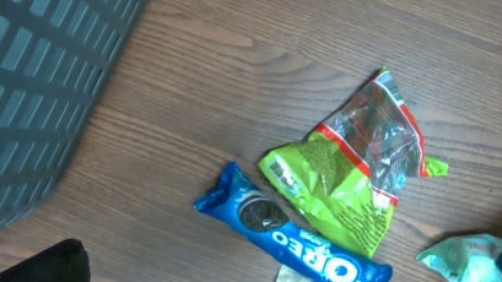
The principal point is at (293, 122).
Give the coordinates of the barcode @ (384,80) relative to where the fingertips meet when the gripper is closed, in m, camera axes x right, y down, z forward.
(0.092, -0.076, 0.300)
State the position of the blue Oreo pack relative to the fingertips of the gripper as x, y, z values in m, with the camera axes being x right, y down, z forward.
(0.046, 0.103, 0.273)
